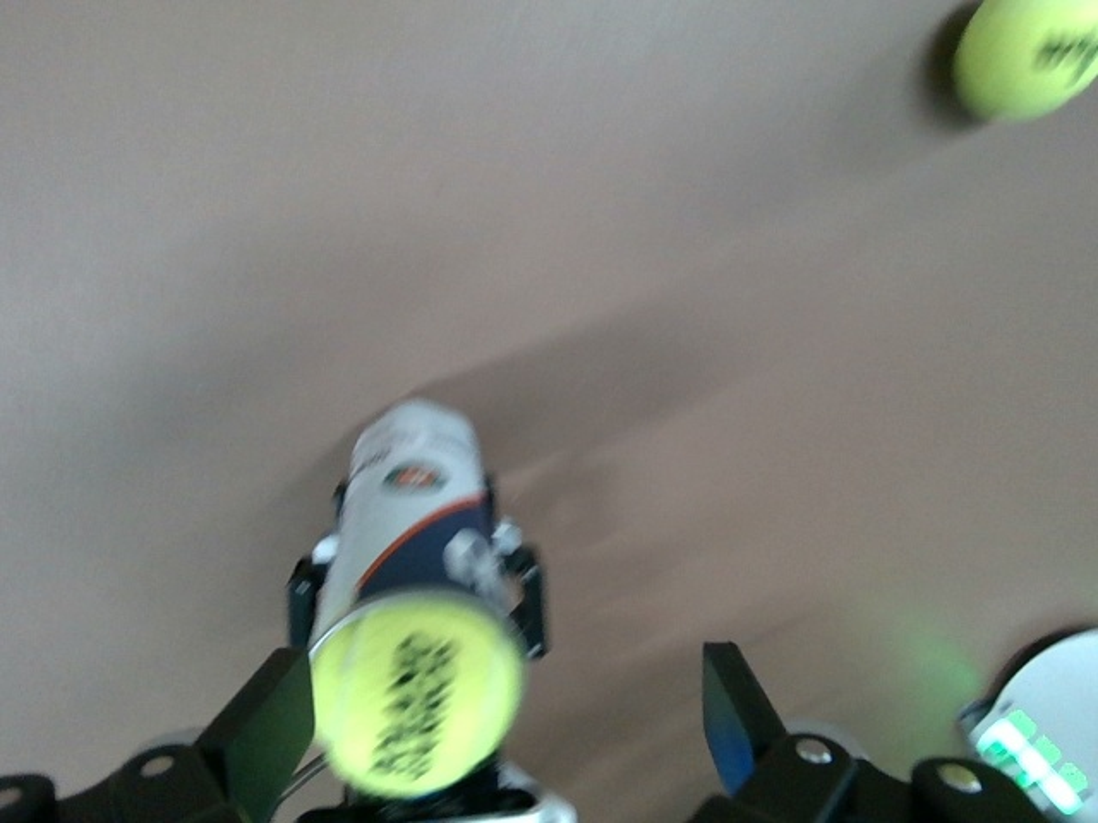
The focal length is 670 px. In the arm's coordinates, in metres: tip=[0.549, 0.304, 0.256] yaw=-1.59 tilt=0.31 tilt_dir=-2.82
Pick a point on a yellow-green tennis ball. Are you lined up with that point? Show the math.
Yellow-green tennis ball: at (1026, 52)
Spot straight below the gripper: (484, 347)
Error right in the image ≈ 0.270 m
Error up in the image ≈ 0.153 m
Image right, in the arm's axes = (cos(yaw), sin(yaw)) = (cos(-1.59), sin(-1.59)) = (-0.019, -1.000)
Image up, in the arm's axes = (-sin(yaw), cos(yaw)) = (1.000, -0.019)
Move = error right × image right + error up × image up = 0.270 × (-0.019, -1.000) + 0.153 × (1.000, -0.019) = (0.148, -0.273) m
Goal = tip + move = (0.549, 0.304) + (0.148, -0.273) = (0.697, 0.031) m
Length of the move = √(0.148² + (-0.273)²) = 0.311 m
Lined up (within 0.02 m)? 0.311 ≥ 0.02, so no
